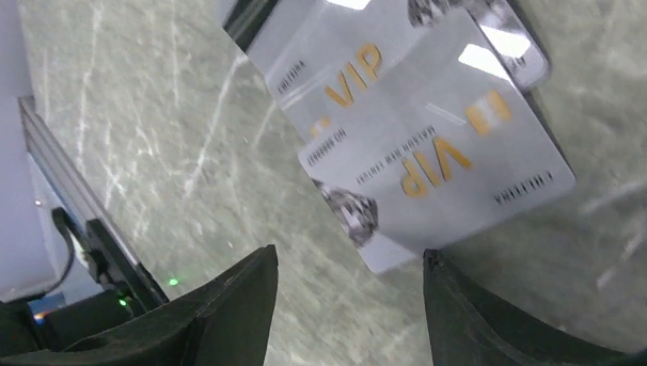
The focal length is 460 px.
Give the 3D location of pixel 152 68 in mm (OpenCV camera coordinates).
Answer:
(-96, -64, 273)

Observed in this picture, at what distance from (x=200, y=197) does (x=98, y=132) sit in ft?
0.513

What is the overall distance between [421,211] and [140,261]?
1.008ft

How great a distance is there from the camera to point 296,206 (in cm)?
20.0

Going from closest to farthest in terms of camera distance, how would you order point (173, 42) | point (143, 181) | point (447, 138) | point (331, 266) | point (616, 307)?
point (616, 307), point (447, 138), point (331, 266), point (173, 42), point (143, 181)

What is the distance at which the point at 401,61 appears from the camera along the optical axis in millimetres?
130

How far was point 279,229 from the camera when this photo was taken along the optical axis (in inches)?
8.51

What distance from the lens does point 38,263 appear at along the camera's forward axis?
0.680 m

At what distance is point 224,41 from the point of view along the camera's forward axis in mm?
209

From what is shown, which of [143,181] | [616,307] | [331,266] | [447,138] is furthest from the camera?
[143,181]

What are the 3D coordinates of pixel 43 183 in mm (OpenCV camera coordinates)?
(-319, 1, 558)

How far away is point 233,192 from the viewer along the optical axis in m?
0.239

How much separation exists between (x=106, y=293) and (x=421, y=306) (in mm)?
313

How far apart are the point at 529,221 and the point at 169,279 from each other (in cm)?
28.8

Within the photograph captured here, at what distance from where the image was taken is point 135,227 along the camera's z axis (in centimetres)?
37.4

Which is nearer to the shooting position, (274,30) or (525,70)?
(525,70)

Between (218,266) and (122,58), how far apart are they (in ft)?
0.469

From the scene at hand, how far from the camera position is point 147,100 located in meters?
0.288

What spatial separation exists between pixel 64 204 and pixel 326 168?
1.419 ft

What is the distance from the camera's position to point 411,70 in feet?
0.424

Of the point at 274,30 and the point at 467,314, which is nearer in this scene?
the point at 467,314

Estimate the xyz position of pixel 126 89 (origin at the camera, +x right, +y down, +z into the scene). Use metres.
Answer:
(-0.125, -0.060, 0.309)

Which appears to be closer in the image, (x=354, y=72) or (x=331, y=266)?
(x=354, y=72)
